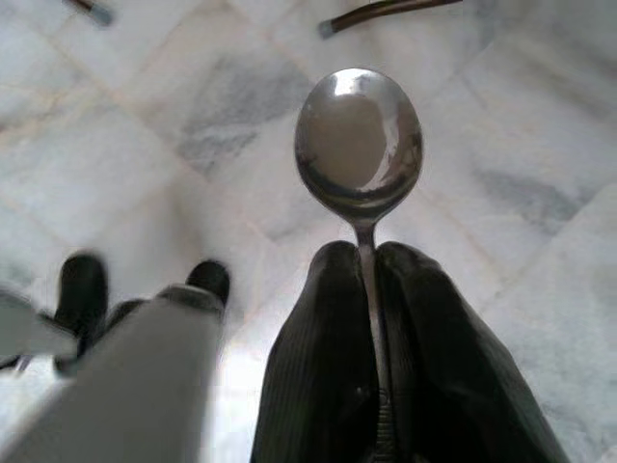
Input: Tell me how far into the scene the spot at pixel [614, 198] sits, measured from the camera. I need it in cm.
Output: Around 70.3 centimetres
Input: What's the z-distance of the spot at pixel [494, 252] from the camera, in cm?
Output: Around 67.4 centimetres
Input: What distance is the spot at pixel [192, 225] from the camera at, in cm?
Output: Around 64.9 centimetres
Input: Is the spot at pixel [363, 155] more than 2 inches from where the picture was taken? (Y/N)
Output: Y
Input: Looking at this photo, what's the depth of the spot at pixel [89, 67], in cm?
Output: Around 65.6 centimetres
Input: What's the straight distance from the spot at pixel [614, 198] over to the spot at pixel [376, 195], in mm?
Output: Around 798 millimetres
